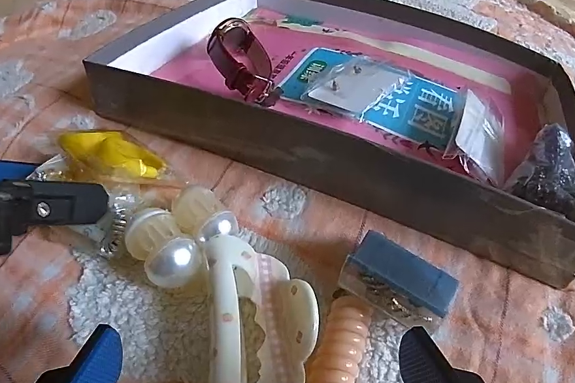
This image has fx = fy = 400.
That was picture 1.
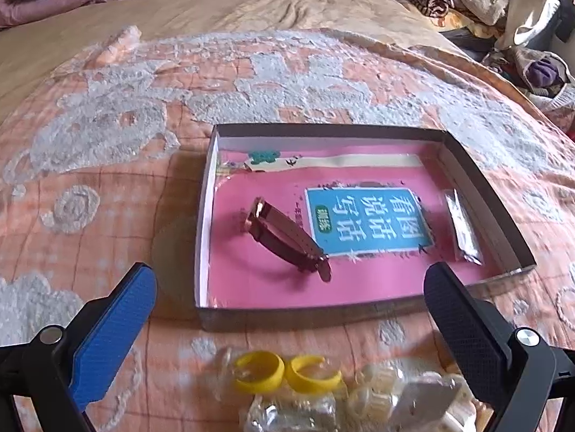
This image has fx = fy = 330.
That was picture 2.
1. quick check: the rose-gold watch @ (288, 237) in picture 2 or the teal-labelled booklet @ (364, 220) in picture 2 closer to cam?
rose-gold watch
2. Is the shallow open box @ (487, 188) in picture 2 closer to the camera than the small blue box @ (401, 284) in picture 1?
No.
